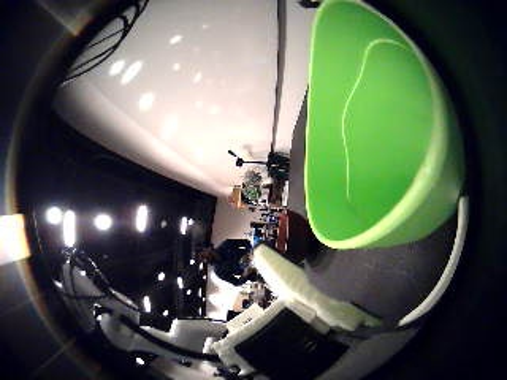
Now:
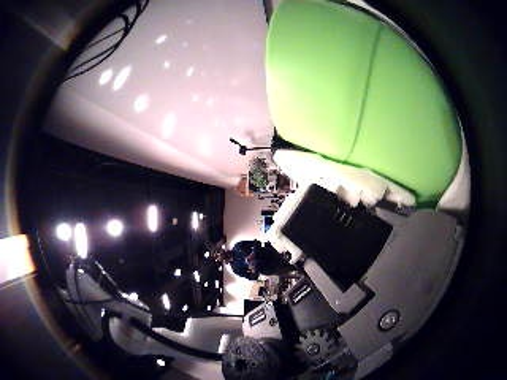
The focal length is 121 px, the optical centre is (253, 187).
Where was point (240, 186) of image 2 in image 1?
[232, 196]
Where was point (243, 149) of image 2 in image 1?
[240, 161]
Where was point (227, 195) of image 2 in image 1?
[218, 204]
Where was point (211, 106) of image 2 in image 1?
[214, 118]
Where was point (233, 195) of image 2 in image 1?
[225, 205]
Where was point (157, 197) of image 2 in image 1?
[148, 197]
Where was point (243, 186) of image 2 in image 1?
[235, 196]
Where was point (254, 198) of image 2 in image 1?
[245, 210]
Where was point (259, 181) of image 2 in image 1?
[251, 194]
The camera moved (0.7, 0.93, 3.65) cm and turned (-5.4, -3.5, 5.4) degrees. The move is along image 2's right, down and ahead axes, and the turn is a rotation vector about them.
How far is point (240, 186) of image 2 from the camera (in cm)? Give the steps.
Match in image 1: (232, 196)
Lens distortion: small
Without the rotation = (232, 196) rotated by (5.4, 3.5, -5.4) degrees = (240, 186)
Disparity in x = 240 - 240 = 0 px, too small to triangulate
Depth ≈ 280.0 cm
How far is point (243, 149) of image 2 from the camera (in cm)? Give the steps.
Match in image 1: (240, 161)
Lens distortion: small
Without the rotation = (240, 161) rotated by (5.4, 3.5, -5.4) degrees = (244, 150)
Disparity in x = 244 - 243 = 1 px, too small to triangulate
Depth ≈ 123.3 cm
